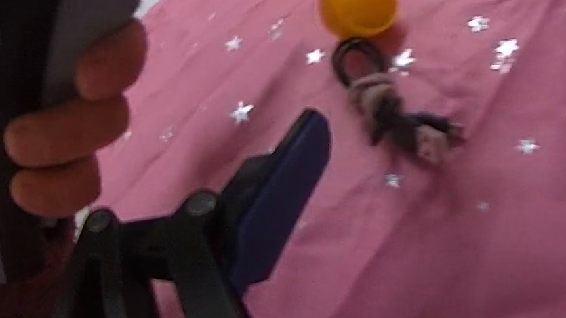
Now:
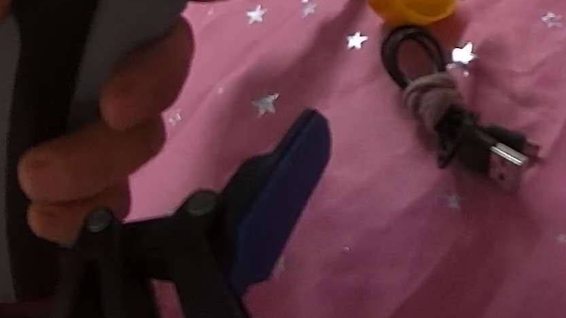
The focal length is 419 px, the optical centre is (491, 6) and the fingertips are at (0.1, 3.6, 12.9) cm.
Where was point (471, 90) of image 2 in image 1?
[408, 87]
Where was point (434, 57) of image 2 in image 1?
[375, 61]
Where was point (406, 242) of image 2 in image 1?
[352, 216]
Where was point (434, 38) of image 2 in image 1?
[376, 47]
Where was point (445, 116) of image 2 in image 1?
[381, 107]
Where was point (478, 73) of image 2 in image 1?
[415, 73]
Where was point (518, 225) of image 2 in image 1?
[443, 196]
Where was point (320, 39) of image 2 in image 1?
[286, 59]
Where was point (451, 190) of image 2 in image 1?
[390, 171]
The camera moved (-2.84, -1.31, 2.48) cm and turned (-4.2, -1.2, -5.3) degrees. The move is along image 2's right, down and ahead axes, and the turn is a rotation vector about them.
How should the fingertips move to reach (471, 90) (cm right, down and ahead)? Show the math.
Same point in image 1: (408, 87)
Lens distortion: small
Without the rotation = (408, 87) rotated by (4.2, 1.2, 5.3) degrees = (412, 48)
Disparity in x = 412 − 471 = -59 px
Pixels from centre = 412 − 491 = -79 px
Depth = (focal length × move right − pixels from centre × move ahead) / disparity = (419 × (-2.84) − (-79) × 2.48) / (-59) = (-1189.96 − (-195.92)) / (-59) = -994.04 / (-59) = 16.8 cm
Right of the camera = (x − centre x) × depth / focal length = (471 − 491) × 16.8 / 419 = -0.8 cm
Down from the camera = (y − centre y) × depth / focal length = (90 − 6) × 16.8 / 419 = 3.4 cm
Offset = (right, down, depth) − fingertips = (-0.8, 3.4, 16.8) − (0.1, 3.6, 12.9) = (-0.9, -0.2, 3.9) cm
Between the fingers? no
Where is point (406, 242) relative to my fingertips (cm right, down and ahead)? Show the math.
Same point in image 1: (352, 216)
Lens distortion: large, but it mostly cancels out here
Without the rotation = (352, 216) rotated by (4.2, 1.2, 5.3) degrees = (349, 165)
Disparity in y = 165 − 242 = -77 px
Pixels from centre = 165 − 6 = 159 px
Depth = (focal length × move down − pixels from centre × move ahead) / disparity = (419 × (-1.31) − 159 × 2.48) / (-77) = (-548.89 − 394.32) / (-77) = -943.21 / (-77) = 12.2 cm
Right of the camera ≈ -2.8 cm
Down from the camera ≈ 7.9 cm
Offset = (right, down, depth) − fingertips = (-2.8, 7.9, 12.2) − (0.1, 3.6, 12.9) = (-2.9, 4.3, -0.7) cm
Between the fingers? no
